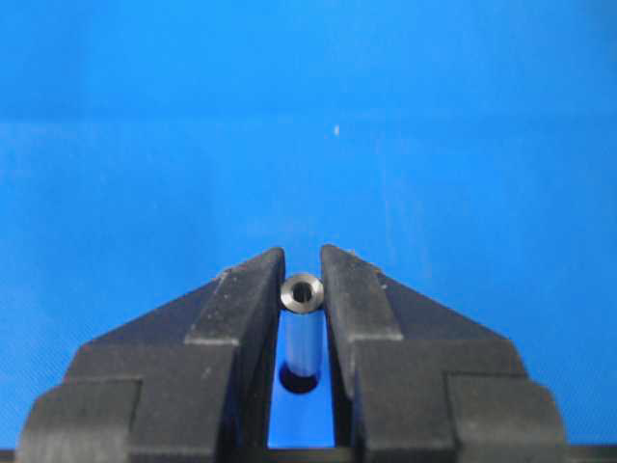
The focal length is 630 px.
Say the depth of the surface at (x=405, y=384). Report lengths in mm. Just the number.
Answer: 84
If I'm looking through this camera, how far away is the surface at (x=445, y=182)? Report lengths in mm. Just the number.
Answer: 296
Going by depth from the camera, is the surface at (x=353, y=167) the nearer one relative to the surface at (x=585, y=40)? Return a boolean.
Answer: true
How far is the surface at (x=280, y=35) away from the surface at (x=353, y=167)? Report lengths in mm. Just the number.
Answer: 95
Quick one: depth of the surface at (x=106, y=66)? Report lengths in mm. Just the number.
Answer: 327
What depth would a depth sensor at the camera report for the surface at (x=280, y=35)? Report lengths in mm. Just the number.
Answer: 342
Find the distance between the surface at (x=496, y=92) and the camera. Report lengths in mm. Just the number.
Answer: 325
